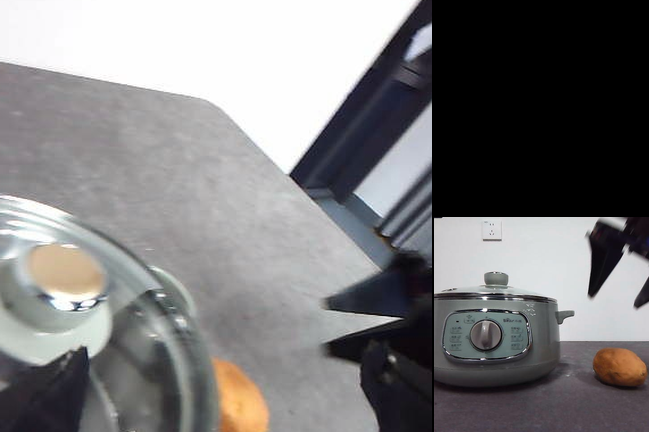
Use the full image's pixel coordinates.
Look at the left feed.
**Question:** Left/right offset of the potato located at (241, 405) with respect to the end effector, in centimeters? Answer in JSON. Count left as positive.
**Answer:** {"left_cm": -1.4}

**Question:** Left/right offset of the lid located at (26, 359) with respect to the end effector, in centimeters? Answer in JSON. Positive means left.
**Answer:** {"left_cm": 9.3}

**Question:** Ignoring left-right and up-down, how far ahead of the fingers along the gripper's pointing direction is the lid located at (26, 359), in centimeters? Answer in JSON.
**Answer:** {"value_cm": 9.4}

**Question:** What's the camera depth reading for the potato located at (241, 405), in centimeters? Answer in JSON.
**Answer:** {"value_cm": 48.2}

